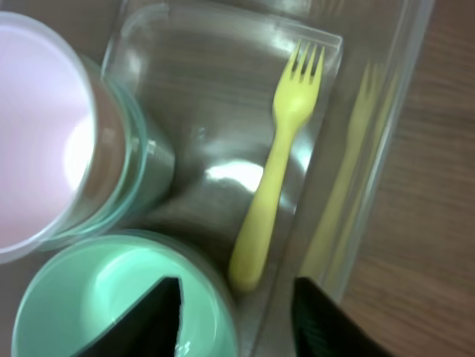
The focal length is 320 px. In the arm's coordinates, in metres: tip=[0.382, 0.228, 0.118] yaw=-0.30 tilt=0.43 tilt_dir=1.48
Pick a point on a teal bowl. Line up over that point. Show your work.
Teal bowl: pixel (100, 274)
Spot straight below the gripper: (248, 228)
Error right in the picture: about -0.095 m
Error up in the picture: about -0.029 m
Picture right, in the arm's axes = (cos(yaw), sin(yaw)) = (cos(-0.30), sin(-0.30)) = (0.955, -0.296)
Picture up, in the arm's axes = (-sin(yaw), cos(yaw)) = (0.296, 0.955)
Move = error right * picture right + error up * picture up = -0.095 * (0.955, -0.296) + (-0.029) * (0.296, 0.955) = (-0.099, 0.000) m
Goal = tip + move = (0.382, 0.228) + (-0.099, 0.000) = (0.283, 0.228) m
Distance to move = sqrt((-0.099)^2 + 0.000^2) = 0.099 m
Lined up already (within 0.02 m)? 0.099 >= 0.02, so no
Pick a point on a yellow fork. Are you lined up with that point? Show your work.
Yellow fork: pixel (298, 85)
Spot straight below the gripper: (248, 228)
Error right in the picture: about 0.030 m
Error up in the picture: about 0.091 m
Picture right, in the arm's axes = (cos(yaw), sin(yaw)) = (cos(-0.30), sin(-0.30)) = (0.955, -0.296)
Picture up, in the arm's axes = (-sin(yaw), cos(yaw)) = (0.296, 0.955)
Move = error right * picture right + error up * picture up = 0.030 * (0.955, -0.296) + 0.091 * (0.296, 0.955) = (0.056, 0.078) m
Goal = tip + move = (0.382, 0.228) + (0.056, 0.078) = (0.438, 0.306) m
Distance to move = sqrt(0.056^2 + 0.078^2) = 0.096 m
Lined up (within 0.02 m)? 0.096 >= 0.02, so no
